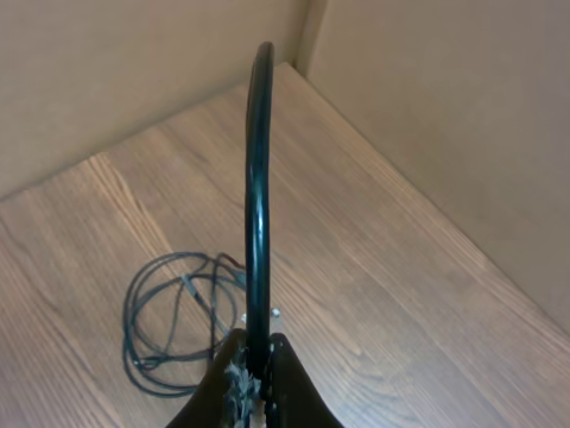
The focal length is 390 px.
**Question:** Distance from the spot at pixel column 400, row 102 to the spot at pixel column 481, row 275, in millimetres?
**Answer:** Looks like 288 millimetres.

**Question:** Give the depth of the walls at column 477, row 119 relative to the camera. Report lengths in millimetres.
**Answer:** Depth: 510 millimetres.

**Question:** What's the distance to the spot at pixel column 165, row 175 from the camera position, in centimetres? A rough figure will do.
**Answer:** About 59 centimetres.

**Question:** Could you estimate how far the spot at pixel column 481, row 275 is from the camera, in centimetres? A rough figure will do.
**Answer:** It's about 60 centimetres away.

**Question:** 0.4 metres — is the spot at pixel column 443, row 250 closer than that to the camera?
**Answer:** No.

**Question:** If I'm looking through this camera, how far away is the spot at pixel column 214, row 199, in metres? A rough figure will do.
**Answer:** I'd say 0.59 metres.

